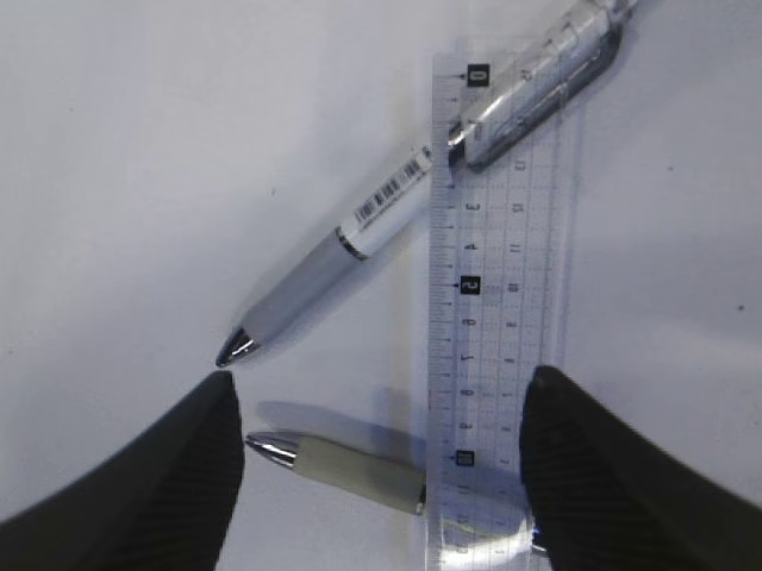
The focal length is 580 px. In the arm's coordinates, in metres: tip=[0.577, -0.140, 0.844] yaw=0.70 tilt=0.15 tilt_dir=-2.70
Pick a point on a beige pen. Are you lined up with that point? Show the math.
Beige pen: pixel (357, 469)
Spot straight below the gripper: (398, 291)
Error right in the picture ≈ -0.010 m
Error up in the picture ≈ -0.053 m
Picture right, in the arm's axes = (cos(yaw), sin(yaw)) = (cos(0.70), sin(0.70)) = (0.765, 0.644)
Picture up, in the arm's axes = (-sin(yaw), cos(yaw)) = (-0.644, 0.765)
Move = error right × picture right + error up × picture up = -0.010 × (0.765, 0.644) + (-0.053) × (-0.644, 0.765) = (0.026, -0.047) m
New position = tip + move = (0.577, -0.140) + (0.026, -0.047) = (0.603, -0.187) m
Distance to move = √(0.026² + (-0.047)²) = 0.054 m
Lined up (within 0.02 m)? 0.054 ≥ 0.02, so no
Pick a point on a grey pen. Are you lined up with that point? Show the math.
Grey pen: pixel (333, 257)
Spot straight below the gripper: (398, 291)
Error right in the picture ≈ -0.017 m
Error up in the picture ≈ 0.013 m
Picture right, in the arm's axes = (cos(yaw), sin(yaw)) = (cos(0.70), sin(0.70)) = (0.765, 0.644)
Picture up, in the arm's axes = (-sin(yaw), cos(yaw)) = (-0.644, 0.765)
Move = error right × picture right + error up × picture up = -0.017 × (0.765, 0.644) + 0.013 × (-0.644, 0.765) = (-0.021, -0.001) m
New position = tip + move = (0.577, -0.140) + (-0.021, -0.001) = (0.556, -0.141) m
Distance to move = √((-0.021)² + (-0.001)²) = 0.021 m
Lined up (within 0.02 m)? 0.021 ≥ 0.02, so no
